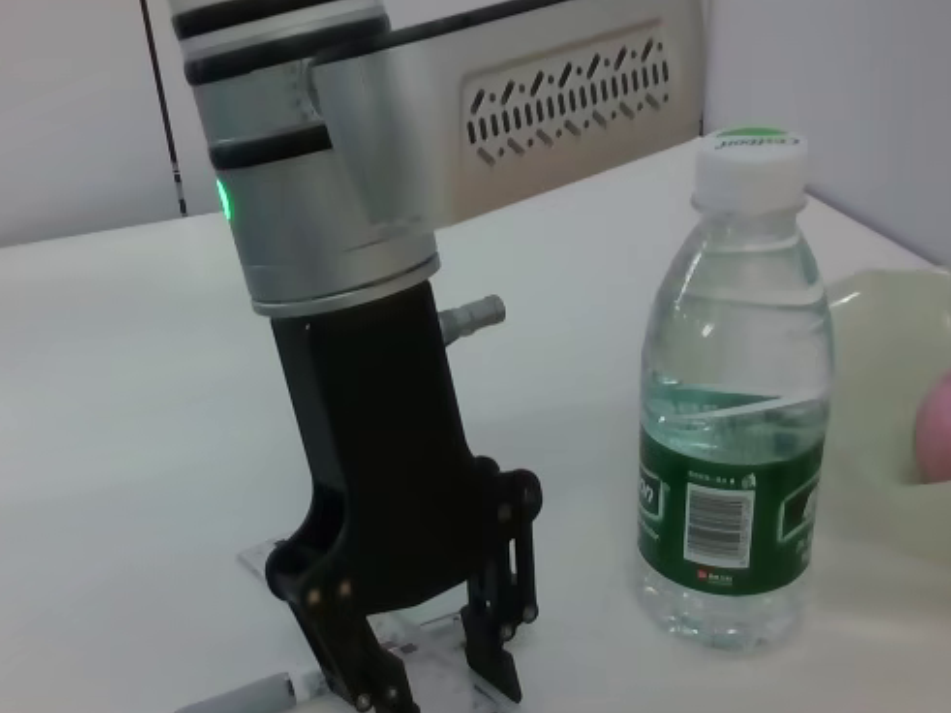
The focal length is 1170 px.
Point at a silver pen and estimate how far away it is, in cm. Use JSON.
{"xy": [274, 694], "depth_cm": 40.2}
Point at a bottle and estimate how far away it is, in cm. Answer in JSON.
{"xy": [738, 330], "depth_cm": 36.1}
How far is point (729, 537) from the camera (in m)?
0.386
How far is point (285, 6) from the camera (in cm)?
27.9
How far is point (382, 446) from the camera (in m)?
0.323
